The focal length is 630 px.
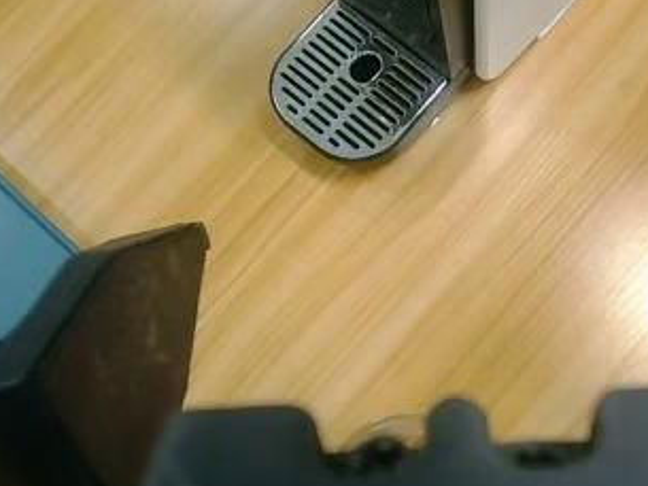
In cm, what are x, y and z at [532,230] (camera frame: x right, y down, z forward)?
(11.4, -0.8, 33.6)

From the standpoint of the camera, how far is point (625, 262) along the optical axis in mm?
320

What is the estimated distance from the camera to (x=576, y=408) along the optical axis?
1.011 feet

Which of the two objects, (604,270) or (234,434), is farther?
(604,270)

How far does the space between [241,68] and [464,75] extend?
13.6cm

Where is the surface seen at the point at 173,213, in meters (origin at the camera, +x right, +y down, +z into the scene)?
(-0.084, -0.017, 0.387)

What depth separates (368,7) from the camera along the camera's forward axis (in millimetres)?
345

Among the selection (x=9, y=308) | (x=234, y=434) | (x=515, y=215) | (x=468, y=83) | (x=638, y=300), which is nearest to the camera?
(x=234, y=434)

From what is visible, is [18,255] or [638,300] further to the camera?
[18,255]

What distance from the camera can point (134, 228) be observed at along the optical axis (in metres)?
0.389

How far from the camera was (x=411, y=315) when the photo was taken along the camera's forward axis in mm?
341

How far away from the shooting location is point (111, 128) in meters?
0.409

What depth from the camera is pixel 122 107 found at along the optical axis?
0.411 meters

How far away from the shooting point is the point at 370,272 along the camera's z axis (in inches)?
13.85

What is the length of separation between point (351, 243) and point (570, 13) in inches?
7.46

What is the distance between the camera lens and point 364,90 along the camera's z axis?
0.352 m

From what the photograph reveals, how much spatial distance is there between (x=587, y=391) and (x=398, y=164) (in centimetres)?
16.4

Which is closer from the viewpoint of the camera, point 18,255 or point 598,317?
point 598,317

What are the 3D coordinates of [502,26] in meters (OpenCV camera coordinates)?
(0.089, -0.110, 0.312)

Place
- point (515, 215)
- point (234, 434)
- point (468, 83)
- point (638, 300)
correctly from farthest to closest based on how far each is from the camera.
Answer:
point (468, 83), point (515, 215), point (638, 300), point (234, 434)

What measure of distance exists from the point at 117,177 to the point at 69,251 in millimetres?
50

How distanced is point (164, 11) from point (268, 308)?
0.655 ft

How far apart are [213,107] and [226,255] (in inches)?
3.60
